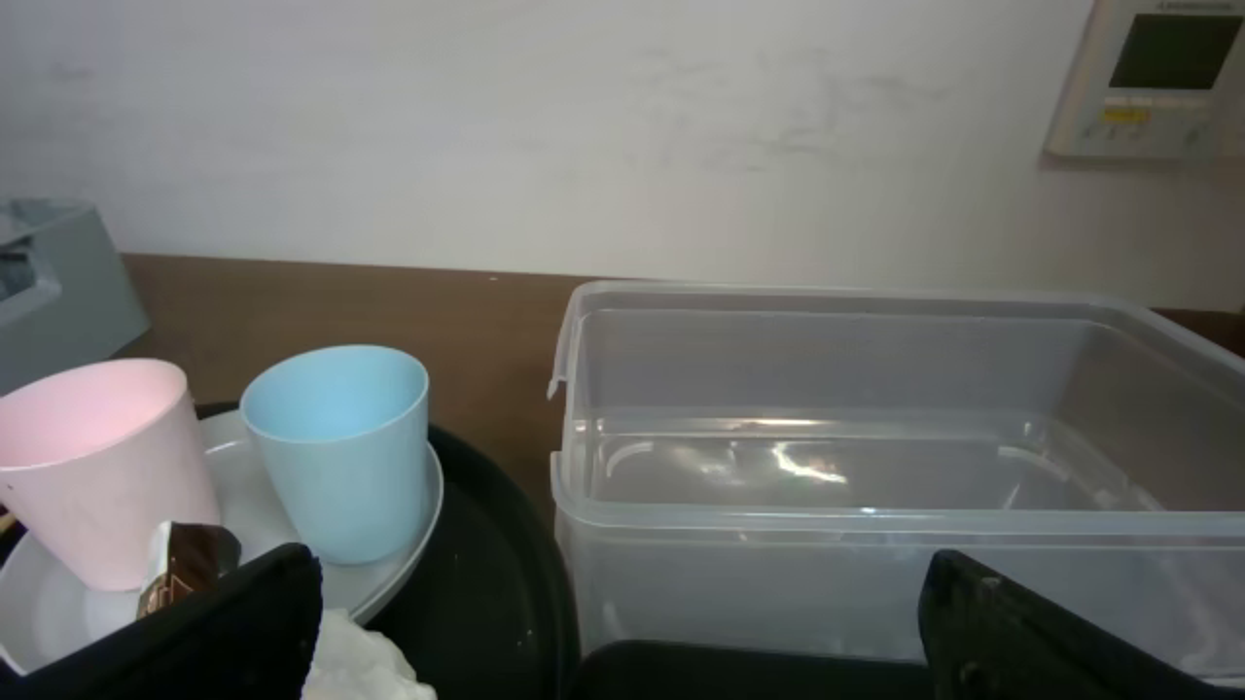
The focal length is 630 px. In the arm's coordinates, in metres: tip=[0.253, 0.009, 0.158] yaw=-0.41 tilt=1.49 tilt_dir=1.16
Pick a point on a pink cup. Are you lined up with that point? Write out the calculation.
Pink cup: pixel (113, 492)
Spot straight below the gripper: below the picture
Error right in the picture ≈ -0.195 m
Error up in the picture ≈ 0.118 m
Picture right, in the arm's axes = (cos(yaw), sin(yaw)) = (cos(-0.41), sin(-0.41)) = (0.917, -0.399)
Picture up, in the arm's axes = (-sin(yaw), cos(yaw)) = (0.399, 0.917)
Move = error right × picture right + error up × picture up = -0.195 × (0.917, -0.399) + 0.118 × (0.399, 0.917) = (-0.132, 0.186) m
New position = tip + move = (0.253, 0.009) + (-0.132, 0.186) = (0.121, 0.195) m
Length of the move = √((-0.132)² + 0.186²) = 0.228 m
Lined up (within 0.02 m)? 0.228 ≥ 0.02, so no
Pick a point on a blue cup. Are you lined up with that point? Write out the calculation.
Blue cup: pixel (335, 405)
Spot straight below the gripper: below the picture
Error right in the picture ≈ -0.132 m
Error up in the picture ≈ 0.181 m
Picture right, in the arm's axes = (cos(yaw), sin(yaw)) = (cos(-0.41), sin(-0.41)) = (0.917, -0.399)
Picture up, in the arm's axes = (-sin(yaw), cos(yaw)) = (0.399, 0.917)
Move = error right × picture right + error up × picture up = -0.132 × (0.917, -0.399) + 0.181 × (0.399, 0.917) = (-0.049, 0.219) m
New position = tip + move = (0.253, 0.009) + (-0.049, 0.219) = (0.204, 0.228) m
Length of the move = √((-0.049)² + 0.219²) = 0.224 m
Lined up (within 0.02 m)? 0.224 ≥ 0.02, so no
